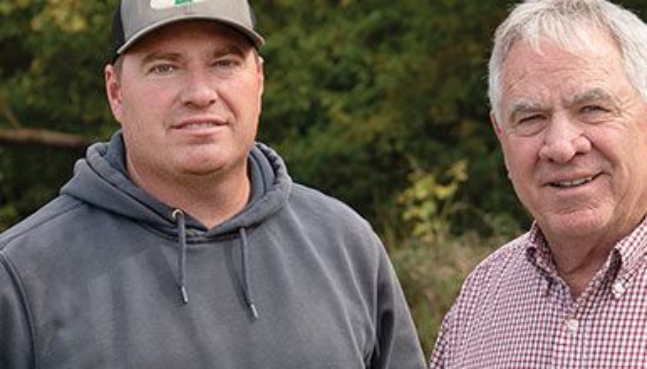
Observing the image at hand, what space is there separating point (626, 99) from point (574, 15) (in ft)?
0.56

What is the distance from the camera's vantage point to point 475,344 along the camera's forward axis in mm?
3269

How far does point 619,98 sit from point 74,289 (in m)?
1.11

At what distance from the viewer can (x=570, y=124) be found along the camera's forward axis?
3005 millimetres

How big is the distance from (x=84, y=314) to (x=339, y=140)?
34.8ft

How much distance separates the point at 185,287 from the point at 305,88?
10.4 m

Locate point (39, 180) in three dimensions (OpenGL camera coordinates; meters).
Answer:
(-2.60, 0.04, -15.97)

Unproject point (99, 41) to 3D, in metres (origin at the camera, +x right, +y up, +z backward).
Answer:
(-1.94, 1.25, -15.21)

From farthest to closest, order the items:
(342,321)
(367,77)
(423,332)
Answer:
(367,77) → (423,332) → (342,321)

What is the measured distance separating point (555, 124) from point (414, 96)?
10.9m

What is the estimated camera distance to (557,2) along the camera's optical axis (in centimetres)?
305

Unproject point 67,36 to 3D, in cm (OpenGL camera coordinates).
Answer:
(-222, 129, -1517)

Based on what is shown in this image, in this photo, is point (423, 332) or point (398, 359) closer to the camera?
point (398, 359)

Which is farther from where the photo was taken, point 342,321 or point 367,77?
point 367,77

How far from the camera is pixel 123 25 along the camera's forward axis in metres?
3.47

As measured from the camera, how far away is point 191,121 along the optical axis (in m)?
3.39

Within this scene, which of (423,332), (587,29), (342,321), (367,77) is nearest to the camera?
(587,29)

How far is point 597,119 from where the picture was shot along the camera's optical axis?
3.01 meters

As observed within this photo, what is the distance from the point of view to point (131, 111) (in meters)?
3.45

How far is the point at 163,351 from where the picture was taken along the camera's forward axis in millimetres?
3340

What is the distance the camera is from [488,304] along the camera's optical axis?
331 cm

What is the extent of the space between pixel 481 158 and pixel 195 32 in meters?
10.5
